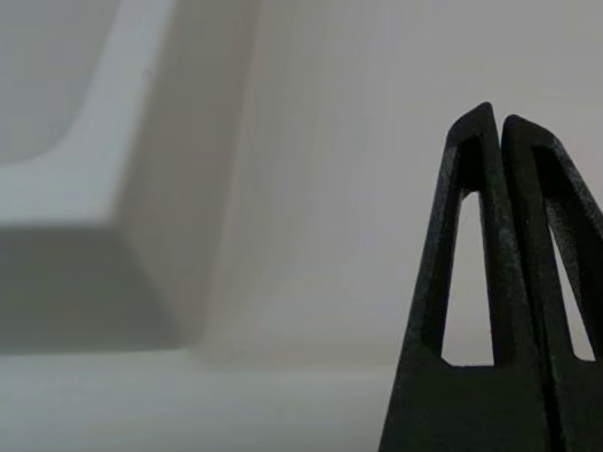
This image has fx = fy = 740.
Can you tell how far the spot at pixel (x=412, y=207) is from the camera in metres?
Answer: About 0.234 m
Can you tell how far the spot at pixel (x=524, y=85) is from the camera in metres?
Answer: About 0.256 m
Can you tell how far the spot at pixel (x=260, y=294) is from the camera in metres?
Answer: About 0.226 m
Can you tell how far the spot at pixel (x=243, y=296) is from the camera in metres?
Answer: About 0.227 m
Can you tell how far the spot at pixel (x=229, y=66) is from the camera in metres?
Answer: About 0.259 m
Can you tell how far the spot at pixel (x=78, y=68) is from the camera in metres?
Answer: About 0.325 m
